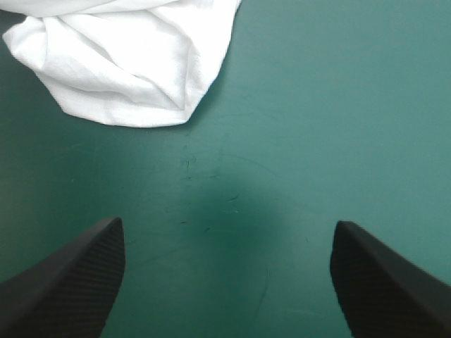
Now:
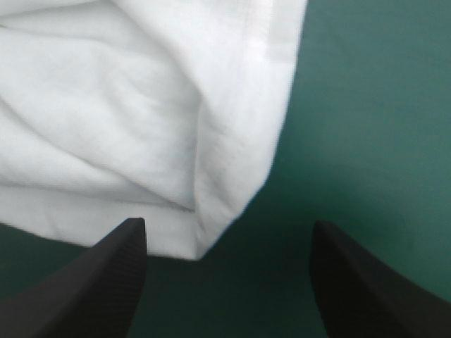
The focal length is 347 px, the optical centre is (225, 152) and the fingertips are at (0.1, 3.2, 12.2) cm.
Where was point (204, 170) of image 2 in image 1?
[190, 77]
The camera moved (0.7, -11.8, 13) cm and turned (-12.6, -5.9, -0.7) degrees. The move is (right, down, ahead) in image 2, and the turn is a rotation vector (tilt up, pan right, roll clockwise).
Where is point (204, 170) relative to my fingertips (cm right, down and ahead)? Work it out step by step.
Same point in image 1: (190, 77)
Lens distortion: small
With the camera's turn undone = (190, 77) rotated by (12.6, 5.9, 0.7) degrees = (226, -8)
Shift in y = -8 - 170 = -178 px
Pixels from centre = -8 - 152 = -160 px
Depth = (focal length × move down - pixels from centre × move ahead) / shift = (347 × (-11.8) - (-160) × 13) / (-178) = (-4094.6 - (-2080)) / (-178) = -2014.6 / (-178) = 11.3 cm
Right of the camera = (x - centre x) × depth / focal length = (204 - 225) × 11.3 / 347 = -0.7 cm
Down from the camera = (y - centre y) × depth / focal length = (170 - 152) × 11.3 / 347 = 0.6 cm
Offset = (right, down, depth) - fingertips = (-0.7, 0.6, 11.3) - (0.1, 3.2, 12.2) = (-0.8, -2.6, -0.9) cm
If I closed now, would that point be between the fingertips? no
